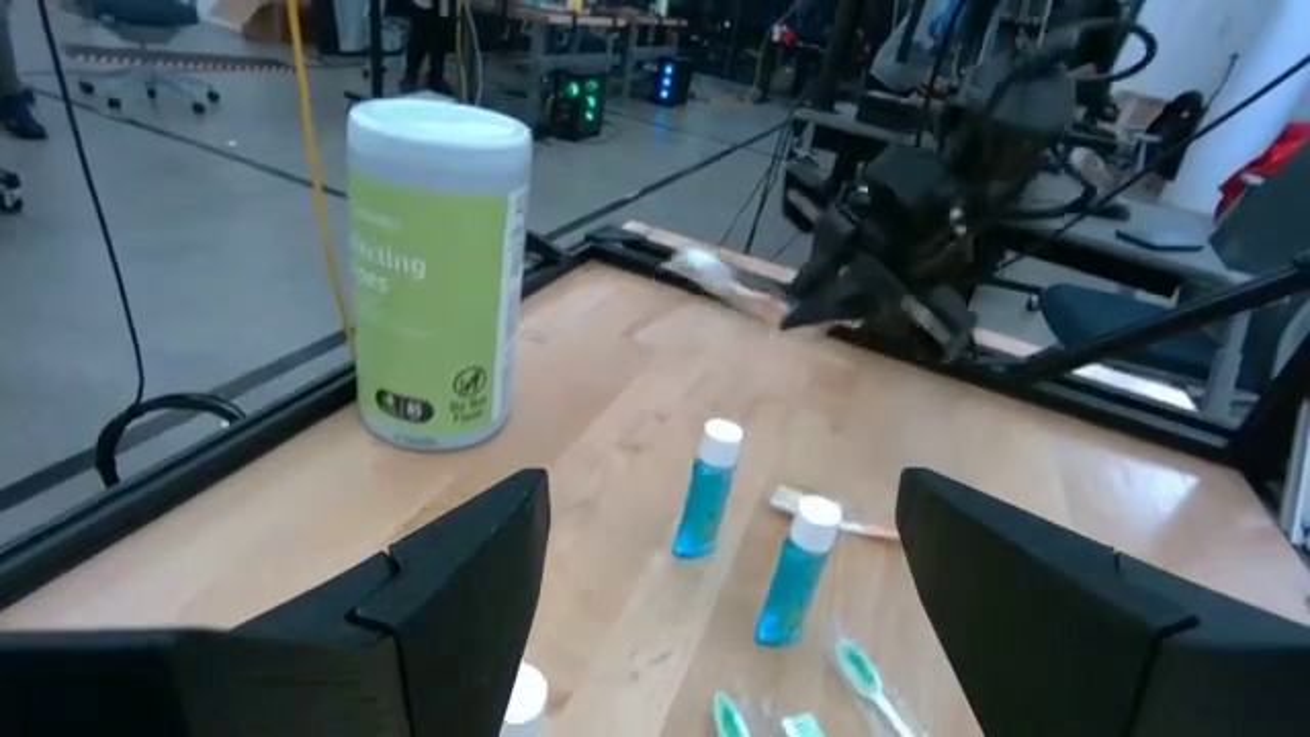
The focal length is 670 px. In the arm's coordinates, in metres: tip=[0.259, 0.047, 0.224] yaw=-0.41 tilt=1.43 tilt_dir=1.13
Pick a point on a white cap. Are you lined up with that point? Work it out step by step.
White cap: at (815, 523)
Going straight down, the gripper lands: below the picture
Offset right in the picture ≈ 0.094 m
Offset up in the picture ≈ 0.171 m
Picture right, in the arm's axes = (cos(yaw), sin(yaw)) = (cos(-0.41), sin(-0.41)) = (0.917, -0.399)
Picture up, in the arm's axes = (-sin(yaw), cos(yaw)) = (0.399, 0.917)
Move = offset right × picture right + offset up × picture up = 0.094 × (0.917, -0.399) + 0.171 × (0.399, 0.917) = (0.154, 0.119) m
Goal = tip + move = (0.259, 0.047) + (0.154, 0.119) = (0.413, 0.166) m
Length of the move = √(0.154² + 0.119²) = 0.195 m
Lined up (within 0.02 m)? 0.195 ≥ 0.02, so no
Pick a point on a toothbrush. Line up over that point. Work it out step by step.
Toothbrush: at (856, 666)
Going straight down, the gripper lands: below the picture
Offset right in the picture ≈ 0.138 m
Offset up in the picture ≈ 0.154 m
Picture right, in the arm's axes = (cos(yaw), sin(yaw)) = (cos(-0.41), sin(-0.41)) = (0.917, -0.399)
Picture up, in the arm's axes = (-sin(yaw), cos(yaw)) = (0.399, 0.917)
Move = offset right × picture right + offset up × picture up = 0.138 × (0.917, -0.399) + 0.154 × (0.399, 0.917) = (0.188, 0.086) m
Goal = tip + move = (0.259, 0.047) + (0.188, 0.086) = (0.447, 0.133) m
Length of the move = √(0.188² + 0.086²) = 0.207 m
Lined up before moving (within 0.02 m)? 0.207 ≥ 0.02, so no
